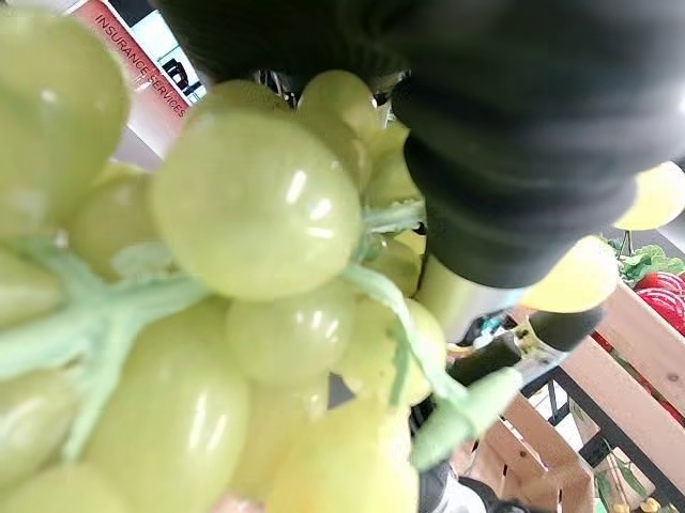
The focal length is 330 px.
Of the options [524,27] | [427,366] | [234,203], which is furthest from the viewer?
[427,366]

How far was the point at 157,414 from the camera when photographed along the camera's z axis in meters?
0.062

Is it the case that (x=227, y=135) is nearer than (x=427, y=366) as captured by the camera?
Yes

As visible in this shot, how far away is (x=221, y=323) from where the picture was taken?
7.3cm

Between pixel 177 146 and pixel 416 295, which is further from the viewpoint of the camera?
pixel 416 295

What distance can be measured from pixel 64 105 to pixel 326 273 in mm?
56

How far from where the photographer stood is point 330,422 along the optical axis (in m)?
0.077

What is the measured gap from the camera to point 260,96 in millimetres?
76

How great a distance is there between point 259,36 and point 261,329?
62 millimetres

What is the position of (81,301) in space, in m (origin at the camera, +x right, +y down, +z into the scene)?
(-0.051, 0.005, 0.064)

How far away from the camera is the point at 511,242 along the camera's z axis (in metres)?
0.067

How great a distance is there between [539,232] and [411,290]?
38mm

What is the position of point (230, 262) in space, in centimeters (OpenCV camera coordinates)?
(-2.2, -0.3, 6.3)

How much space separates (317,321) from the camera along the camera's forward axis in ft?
0.237

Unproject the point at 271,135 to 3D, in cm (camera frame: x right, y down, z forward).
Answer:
(-1.4, -2.6, 6.1)

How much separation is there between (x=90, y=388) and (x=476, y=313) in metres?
0.089

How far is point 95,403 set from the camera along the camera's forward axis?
0.063 metres

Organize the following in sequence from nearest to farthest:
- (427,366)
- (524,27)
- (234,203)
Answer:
(524,27)
(234,203)
(427,366)

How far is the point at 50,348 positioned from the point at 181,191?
37 millimetres

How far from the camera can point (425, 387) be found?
83 mm

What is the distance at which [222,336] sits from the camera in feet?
0.236

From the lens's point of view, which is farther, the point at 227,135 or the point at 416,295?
the point at 416,295
